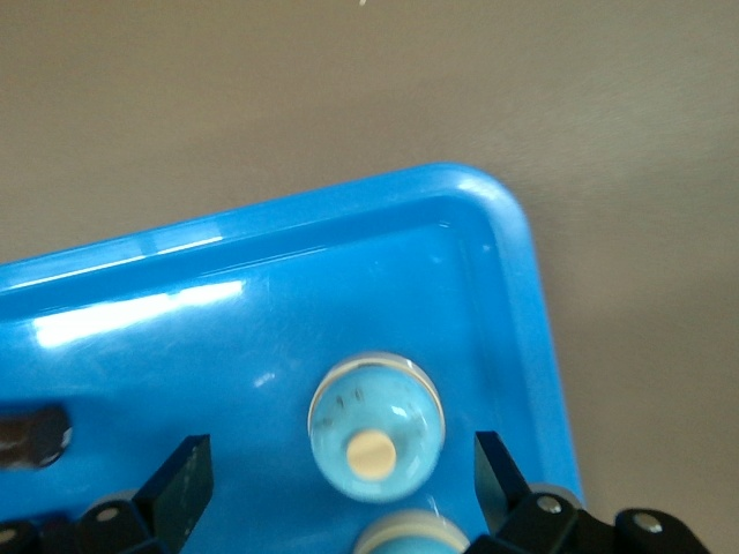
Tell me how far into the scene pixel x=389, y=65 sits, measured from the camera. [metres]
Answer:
0.213 metres
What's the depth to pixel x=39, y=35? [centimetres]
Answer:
22.3 centimetres
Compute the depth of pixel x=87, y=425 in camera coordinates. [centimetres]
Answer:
23.3 centimetres
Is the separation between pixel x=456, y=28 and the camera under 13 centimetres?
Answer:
nope
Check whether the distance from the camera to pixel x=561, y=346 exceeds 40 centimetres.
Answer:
nope
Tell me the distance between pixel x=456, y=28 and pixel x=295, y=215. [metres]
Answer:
0.119 metres
